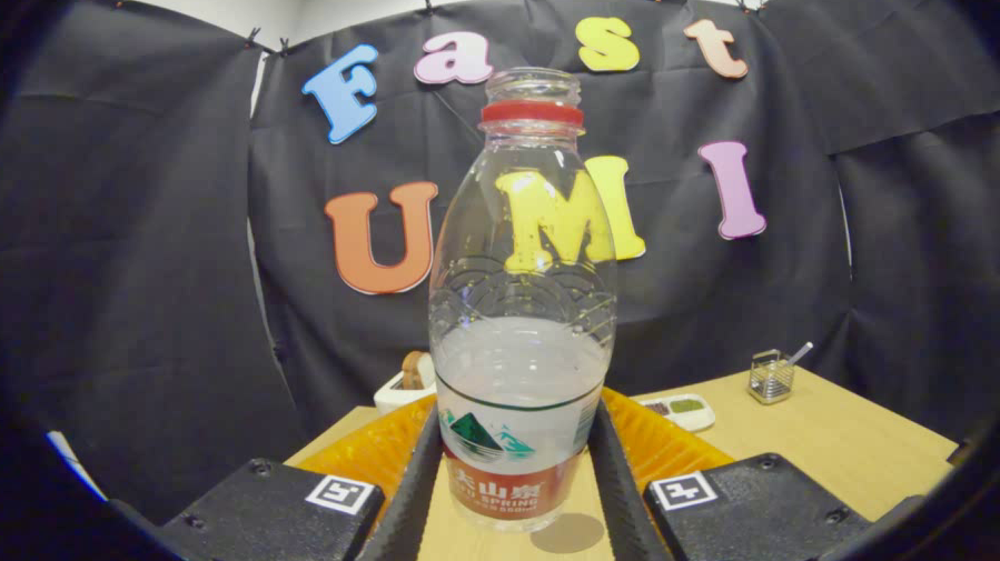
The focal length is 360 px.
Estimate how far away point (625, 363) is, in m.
0.830
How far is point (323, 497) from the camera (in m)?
0.060
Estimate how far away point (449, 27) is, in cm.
96.7
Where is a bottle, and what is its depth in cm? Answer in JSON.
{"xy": [524, 262], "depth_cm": 9.4}
